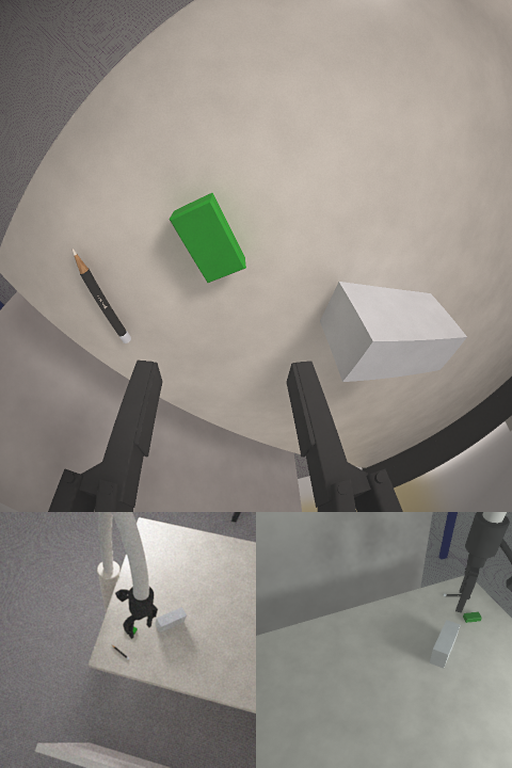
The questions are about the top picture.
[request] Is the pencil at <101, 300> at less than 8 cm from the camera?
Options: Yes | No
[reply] No
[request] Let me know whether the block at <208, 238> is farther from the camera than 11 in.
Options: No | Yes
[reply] No
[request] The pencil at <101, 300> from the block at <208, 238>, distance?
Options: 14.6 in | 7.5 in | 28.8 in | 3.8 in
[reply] 3.8 in
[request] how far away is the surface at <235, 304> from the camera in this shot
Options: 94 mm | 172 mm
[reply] 172 mm
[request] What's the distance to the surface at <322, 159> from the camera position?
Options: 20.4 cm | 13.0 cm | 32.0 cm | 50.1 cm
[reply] 13.0 cm
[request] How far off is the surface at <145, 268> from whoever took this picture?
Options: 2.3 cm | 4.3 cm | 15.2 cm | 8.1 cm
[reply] 15.2 cm
